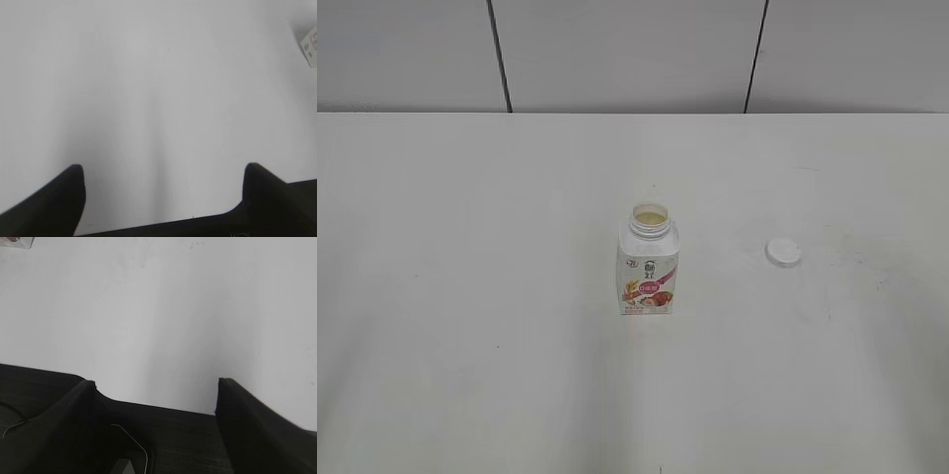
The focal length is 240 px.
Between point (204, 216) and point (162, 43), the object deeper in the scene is point (162, 43).
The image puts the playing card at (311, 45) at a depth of 38.2 cm.
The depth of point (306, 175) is 31.9 cm.
